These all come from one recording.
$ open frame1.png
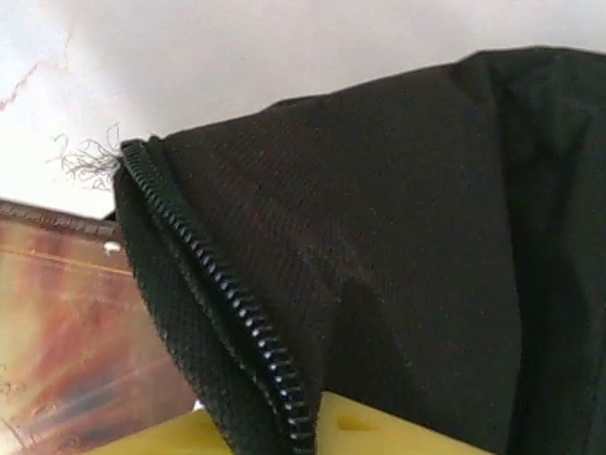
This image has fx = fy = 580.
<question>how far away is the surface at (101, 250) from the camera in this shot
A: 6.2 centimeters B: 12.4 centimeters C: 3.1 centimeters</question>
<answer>B</answer>
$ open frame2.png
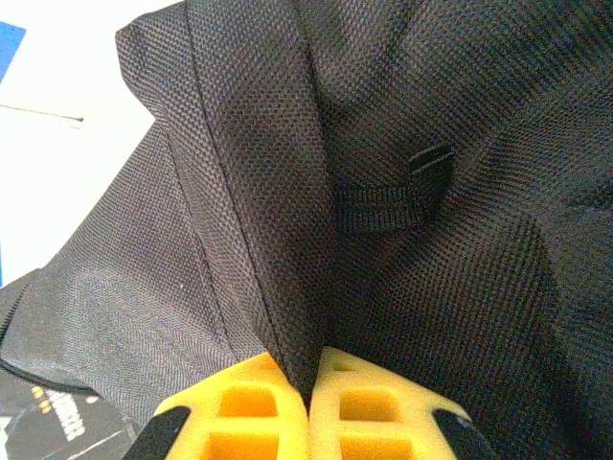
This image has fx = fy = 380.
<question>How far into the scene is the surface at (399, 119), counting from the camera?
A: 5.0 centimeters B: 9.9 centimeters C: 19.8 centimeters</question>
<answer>B</answer>
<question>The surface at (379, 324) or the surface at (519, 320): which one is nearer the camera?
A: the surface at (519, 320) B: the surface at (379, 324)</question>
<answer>A</answer>
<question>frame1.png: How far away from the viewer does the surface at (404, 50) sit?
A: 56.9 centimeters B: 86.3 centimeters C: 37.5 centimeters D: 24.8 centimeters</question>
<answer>C</answer>
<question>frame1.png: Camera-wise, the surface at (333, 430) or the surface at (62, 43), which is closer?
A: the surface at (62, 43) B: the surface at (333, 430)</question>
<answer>B</answer>
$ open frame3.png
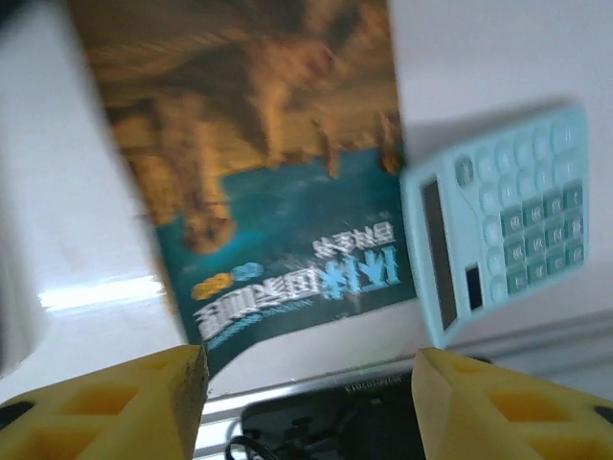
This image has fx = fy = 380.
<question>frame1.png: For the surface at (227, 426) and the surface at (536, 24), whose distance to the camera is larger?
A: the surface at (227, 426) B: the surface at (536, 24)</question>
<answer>B</answer>
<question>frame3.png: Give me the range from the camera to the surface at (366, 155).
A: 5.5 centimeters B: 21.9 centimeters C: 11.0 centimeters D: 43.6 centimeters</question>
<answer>B</answer>
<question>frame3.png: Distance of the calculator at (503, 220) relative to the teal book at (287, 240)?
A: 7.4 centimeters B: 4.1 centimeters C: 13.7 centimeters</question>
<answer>C</answer>
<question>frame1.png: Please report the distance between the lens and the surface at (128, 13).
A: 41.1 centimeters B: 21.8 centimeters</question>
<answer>A</answer>
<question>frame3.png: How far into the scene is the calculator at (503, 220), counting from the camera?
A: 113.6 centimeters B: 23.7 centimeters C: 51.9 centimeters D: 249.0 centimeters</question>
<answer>B</answer>
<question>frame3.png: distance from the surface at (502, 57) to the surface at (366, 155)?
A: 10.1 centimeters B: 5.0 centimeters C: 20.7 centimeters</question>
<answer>A</answer>
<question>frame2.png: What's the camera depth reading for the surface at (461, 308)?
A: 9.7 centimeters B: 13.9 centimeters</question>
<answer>A</answer>
